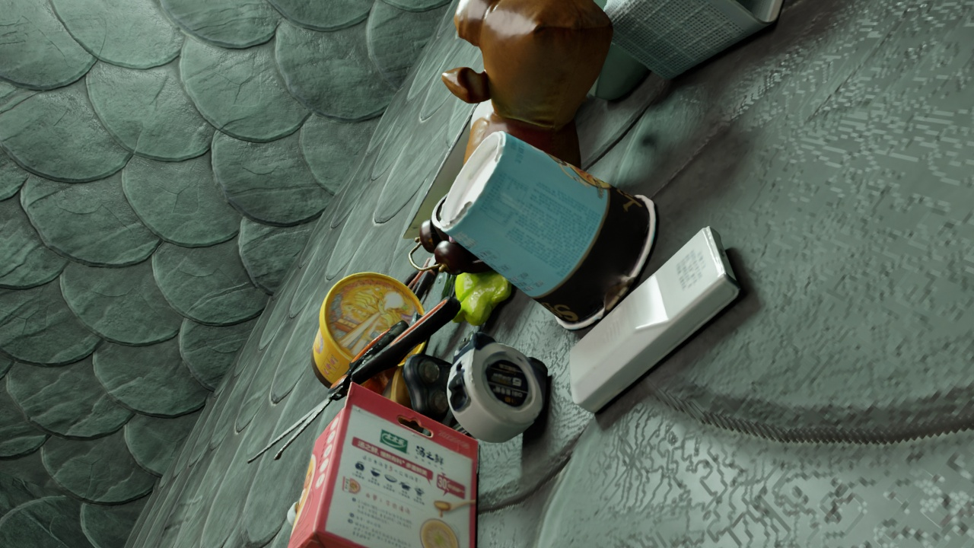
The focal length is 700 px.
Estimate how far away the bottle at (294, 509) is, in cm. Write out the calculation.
Edge pixels: (398, 370), (286, 515)
Actual size across the view ≈ 18.5 cm
Size in the image = sqrt((398 - 286)^2 + (515 - 370)^2) = 183 px
Depth = focal length * actual size / size in the image = 700 * 18.5 / 183 = 70.8 cm
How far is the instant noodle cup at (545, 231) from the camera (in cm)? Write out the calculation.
Edge pixels: (462, 167), (635, 282)
Actual size across the view ≈ 14.5 cm
Size in the image = sqrt((635 - 462)^2 + (282 - 167)^2) = 208 px
Depth = focal length * actual size / size in the image = 700 * 14.5 / 208 = 48.8 cm
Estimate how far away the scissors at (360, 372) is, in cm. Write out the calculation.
Edge pixels: (247, 463), (453, 297)
Actual size across the view ≈ 24.0 cm
Size in the image = sqrt((453 - 247)^2 + (463 - 297)^2) = 265 px
Depth = focal length * actual size / size in the image = 700 * 24.0 / 265 = 63.4 cm
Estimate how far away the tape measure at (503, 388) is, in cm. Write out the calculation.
Edge pixels: (452, 362), (544, 408)
Actual size across the view ≈ 7.0 cm
Size in the image = sqrt((544 - 452)^2 + (408 - 362)^2) = 103 px
Depth = focal length * actual size / size in the image = 700 * 7.0 / 103 = 47.6 cm
